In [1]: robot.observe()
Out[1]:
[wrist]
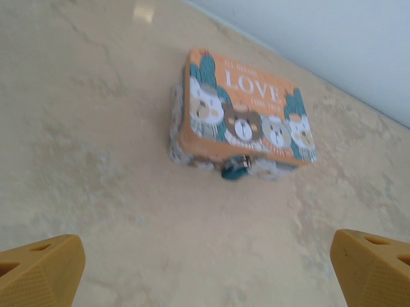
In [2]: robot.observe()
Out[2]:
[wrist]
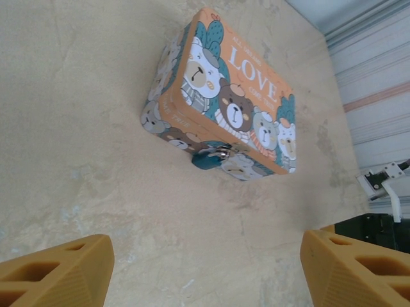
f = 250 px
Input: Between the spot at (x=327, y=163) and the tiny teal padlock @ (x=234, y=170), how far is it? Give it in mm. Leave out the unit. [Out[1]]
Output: 222
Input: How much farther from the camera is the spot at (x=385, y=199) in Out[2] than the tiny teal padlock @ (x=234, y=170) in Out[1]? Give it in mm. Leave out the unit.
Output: 377
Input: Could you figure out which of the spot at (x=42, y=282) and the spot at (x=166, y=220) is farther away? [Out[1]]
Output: spot at (x=166, y=220)
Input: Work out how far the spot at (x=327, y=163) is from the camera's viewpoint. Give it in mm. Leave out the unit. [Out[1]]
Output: 436
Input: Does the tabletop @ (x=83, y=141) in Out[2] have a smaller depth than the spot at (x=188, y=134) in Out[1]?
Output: yes
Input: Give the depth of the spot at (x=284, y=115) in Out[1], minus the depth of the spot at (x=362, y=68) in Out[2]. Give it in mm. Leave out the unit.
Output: -438
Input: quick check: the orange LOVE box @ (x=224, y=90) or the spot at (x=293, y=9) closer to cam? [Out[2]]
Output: orange LOVE box @ (x=224, y=90)
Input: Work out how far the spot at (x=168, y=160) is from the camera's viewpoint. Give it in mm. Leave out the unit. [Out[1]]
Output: 304
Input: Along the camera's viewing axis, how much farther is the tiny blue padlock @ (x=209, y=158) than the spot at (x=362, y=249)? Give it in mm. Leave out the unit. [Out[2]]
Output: 200
